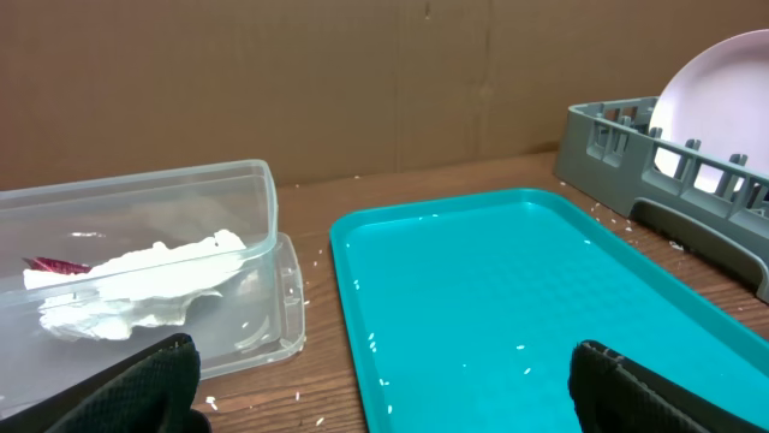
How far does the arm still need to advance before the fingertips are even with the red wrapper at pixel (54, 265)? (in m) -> Roughly 0.231 m
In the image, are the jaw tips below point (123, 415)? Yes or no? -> No
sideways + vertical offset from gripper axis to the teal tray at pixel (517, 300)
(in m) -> Right: 0.122 m and down: 0.155 m
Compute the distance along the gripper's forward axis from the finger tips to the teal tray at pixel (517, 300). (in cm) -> Roughly 22.0 cm
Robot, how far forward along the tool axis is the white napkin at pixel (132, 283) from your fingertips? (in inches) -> Roughly 5.9 in
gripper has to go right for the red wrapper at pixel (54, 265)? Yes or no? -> No
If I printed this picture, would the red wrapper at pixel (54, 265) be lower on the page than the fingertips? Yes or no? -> No
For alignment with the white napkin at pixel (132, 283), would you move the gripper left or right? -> Left
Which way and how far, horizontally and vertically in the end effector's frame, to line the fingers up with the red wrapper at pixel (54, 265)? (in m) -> Left: 0.308 m and down: 0.126 m
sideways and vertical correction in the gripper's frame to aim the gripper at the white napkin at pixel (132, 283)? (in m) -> Left: 0.175 m and down: 0.087 m
